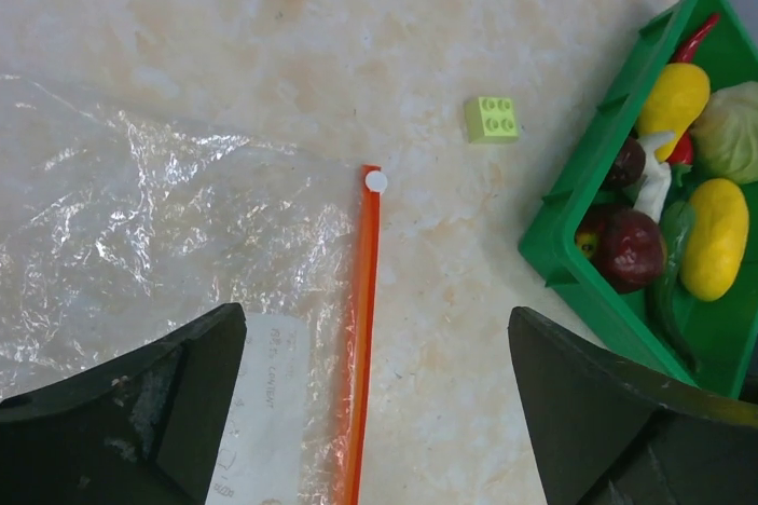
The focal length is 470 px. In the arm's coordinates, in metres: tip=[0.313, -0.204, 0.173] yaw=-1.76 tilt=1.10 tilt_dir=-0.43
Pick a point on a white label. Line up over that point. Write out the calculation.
White label: pixel (259, 459)
Where the gripper would land: (263, 329)
Offset right in the picture ≈ 0.002 m
Offset up in the picture ≈ -0.077 m
Picture right, in the arm's axes = (cos(yaw), sin(yaw)) = (cos(-1.76), sin(-1.76)) = (-0.188, -0.982)
Picture up, in the arm's axes = (-sin(yaw), cos(yaw)) = (0.982, -0.188)
Move = offset right * picture right + offset up * picture up = 0.002 * (-0.188, -0.982) + (-0.077) * (0.982, -0.188) = (-0.076, 0.013) m
Goal = tip + move = (0.313, -0.204) + (-0.076, 0.013) = (0.237, -0.191) m
Distance to move = sqrt((-0.076)^2 + 0.013^2) = 0.077 m
Lined up already (within 0.02 m)? 0.077 >= 0.02, so no
